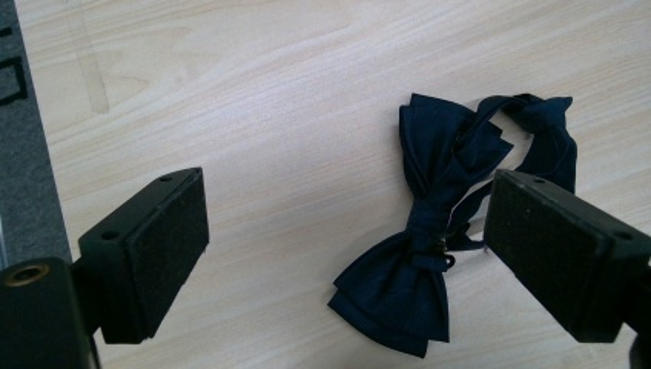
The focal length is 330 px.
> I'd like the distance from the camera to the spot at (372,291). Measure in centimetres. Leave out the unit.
15.2
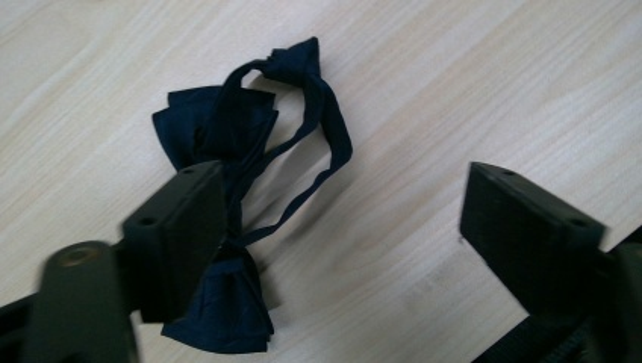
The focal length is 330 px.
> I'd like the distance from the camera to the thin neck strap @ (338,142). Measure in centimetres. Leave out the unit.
14.8
